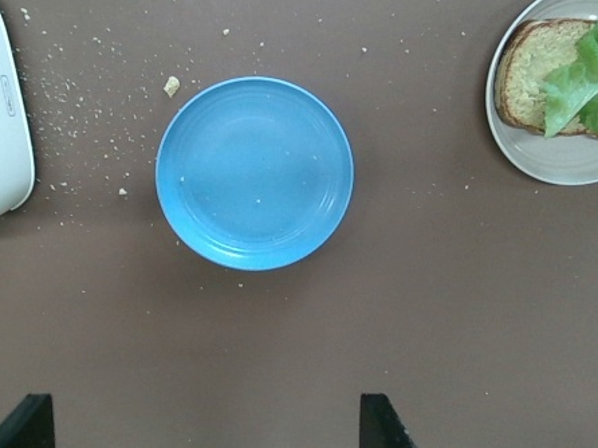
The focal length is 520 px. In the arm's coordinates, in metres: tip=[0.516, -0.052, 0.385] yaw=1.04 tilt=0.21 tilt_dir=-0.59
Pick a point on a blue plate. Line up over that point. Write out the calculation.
Blue plate: pixel (254, 158)
Spot straight below the gripper: (235, 156)
Gap right in the picture ~ 0.019 m
Gap up in the picture ~ -0.003 m
Picture right, in the arm's axes = (cos(yaw), sin(yaw)) = (cos(1.04), sin(1.04)) = (0.506, 0.862)
Picture up, in the arm's axes = (-sin(yaw), cos(yaw)) = (-0.862, 0.506)
Move = gap right * picture right + gap up * picture up = 0.019 * (0.506, 0.862) + (-0.003) * (-0.862, 0.506) = (0.012, 0.015) m
Goal = tip + move = (0.516, -0.052) + (0.012, 0.015) = (0.528, -0.037) m
Length of the move = sqrt(0.012**2 + 0.015**2) = 0.019 m
Lined up before the move (within 0.02 m)? 0.019 < 0.02, so yes
